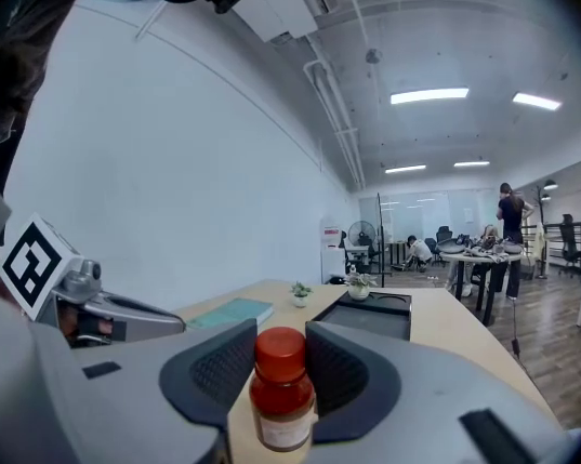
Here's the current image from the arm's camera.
**Question:** How far is the red cap from me, looking through this camera?
**Answer:** ~0.09 m.

**Question:** In the actual world, the spot at (267, 140) is how far from the spot at (424, 225)?
**Answer:** ~5.11 m.

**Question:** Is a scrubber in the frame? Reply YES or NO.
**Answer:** NO.

**Question:** From where this photo was taken, how far away is the spot at (356, 189)?
**Answer:** ~5.12 m.

